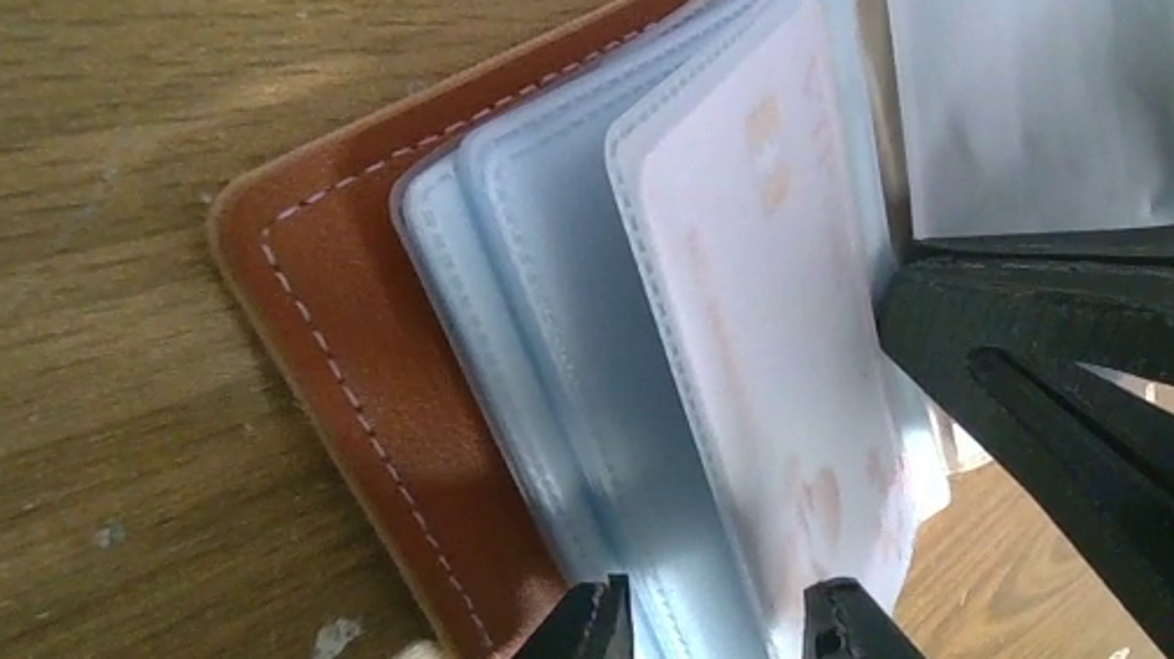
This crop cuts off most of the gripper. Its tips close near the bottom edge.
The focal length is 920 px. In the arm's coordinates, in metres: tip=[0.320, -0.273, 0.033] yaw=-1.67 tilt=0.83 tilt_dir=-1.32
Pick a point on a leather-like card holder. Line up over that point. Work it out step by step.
Leather-like card holder: at (310, 254)
Going straight down, the gripper lands at: (659, 608)
Gap right in the image: about -0.030 m
Gap up in the image: about 0.042 m
Image right, in the arm's axes = (cos(yaw), sin(yaw)) = (cos(-1.67), sin(-1.67)) = (-0.099, -0.995)
Image up, in the arm's axes = (-sin(yaw), cos(yaw)) = (0.995, -0.099)
Move = gap right * image right + gap up * image up = -0.030 * (-0.099, -0.995) + 0.042 * (0.995, -0.099) = (0.045, 0.026) m
New position = tip + move = (0.320, -0.273) + (0.045, 0.026) = (0.365, -0.247) m
Length of the move = sqrt(0.045^2 + 0.026^2) = 0.052 m
Lined up to begin with (within 0.02 m)? 0.052 >= 0.02, so no
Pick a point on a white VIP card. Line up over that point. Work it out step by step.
White VIP card: at (730, 161)
Going straight down, the gripper lands at: (659, 608)
Gap right in the image: about 0.007 m
Gap up in the image: about 0.049 m
Image right, in the arm's axes = (cos(yaw), sin(yaw)) = (cos(-1.67), sin(-1.67)) = (-0.099, -0.995)
Image up, in the arm's axes = (-sin(yaw), cos(yaw)) = (0.995, -0.099)
Move = gap right * image right + gap up * image up = 0.007 * (-0.099, -0.995) + 0.049 * (0.995, -0.099) = (0.048, -0.012) m
New position = tip + move = (0.320, -0.273) + (0.048, -0.012) = (0.368, -0.285) m
Length of the move = sqrt(0.048^2 + (-0.012)^2) = 0.049 m
Lined up to begin with (within 0.02 m)? 0.049 >= 0.02, so no
